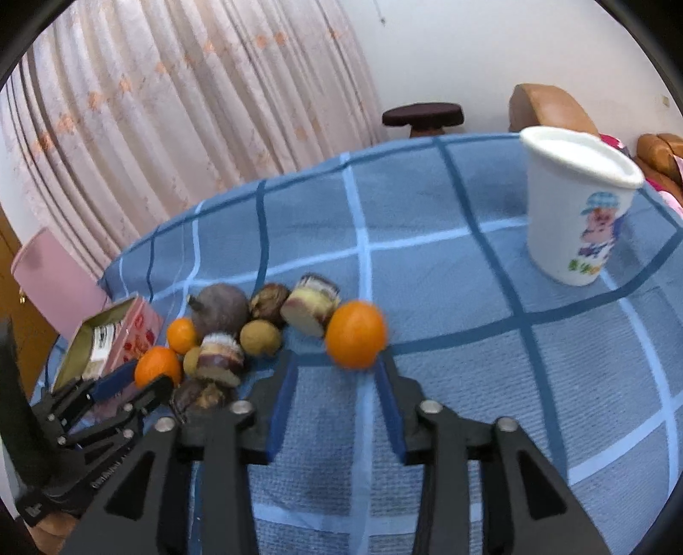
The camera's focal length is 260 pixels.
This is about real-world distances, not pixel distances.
1. How far are point (183,102) and point (132,291) from each other?
About 41.7 in.
2. How far are point (297,351) and point (511,388) from each other?
About 5.5 in.
3. How far are point (322,258) and point (335,321) from each other?
About 4.3 in.
